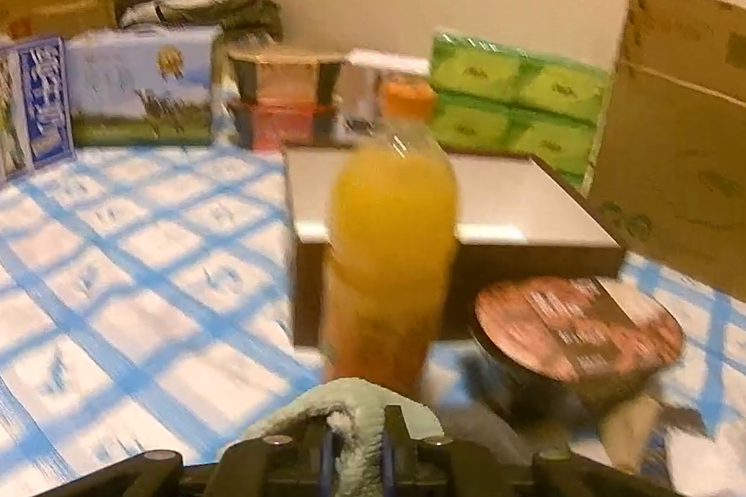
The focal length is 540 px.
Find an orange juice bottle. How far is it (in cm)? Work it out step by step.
Pixel: (396, 198)
Edge pixels: (328, 232), (456, 241)
Apparent size = √((456 − 328)² + (241 − 232)²) = 128 px
True size ≈ 8.4 cm
Distance from the camera = focal length × true size ÷ apparent size = 540 × 8.4 ÷ 128 = 35.4 cm
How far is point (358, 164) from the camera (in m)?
0.328
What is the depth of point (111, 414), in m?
0.411
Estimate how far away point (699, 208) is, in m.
0.655
